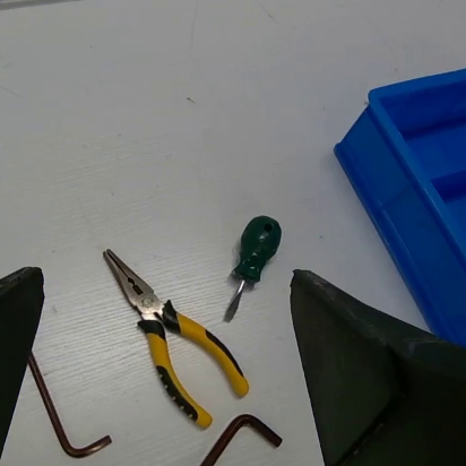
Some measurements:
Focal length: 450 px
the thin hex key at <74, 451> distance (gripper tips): 24 cm
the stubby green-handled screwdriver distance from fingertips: 25 cm
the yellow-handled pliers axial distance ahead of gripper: 10 cm
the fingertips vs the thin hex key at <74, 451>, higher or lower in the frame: higher
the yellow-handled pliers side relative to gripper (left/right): left
